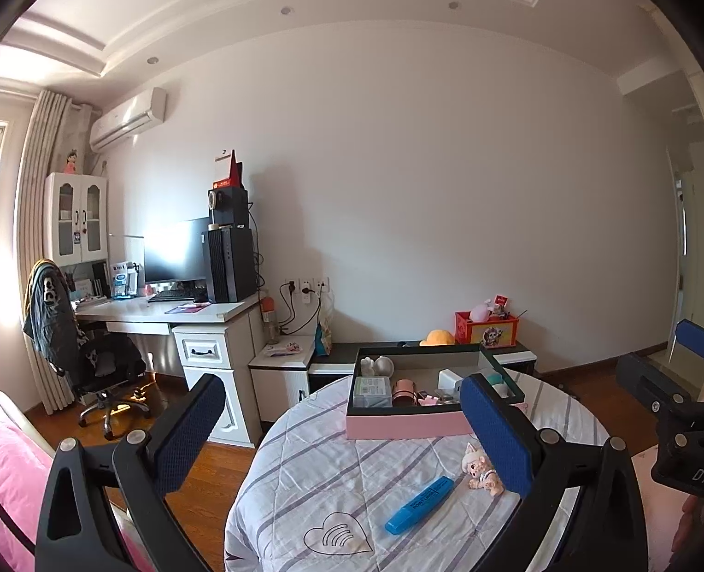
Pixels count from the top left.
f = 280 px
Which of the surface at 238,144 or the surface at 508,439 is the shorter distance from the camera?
The surface at 508,439
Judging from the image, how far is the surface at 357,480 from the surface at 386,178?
Roughly 1.47 m
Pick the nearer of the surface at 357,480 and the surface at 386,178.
The surface at 357,480
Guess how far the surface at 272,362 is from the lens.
Roughly 1.30 m
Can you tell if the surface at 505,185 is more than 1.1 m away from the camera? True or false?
True
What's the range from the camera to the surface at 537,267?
Roughly 1.50 m
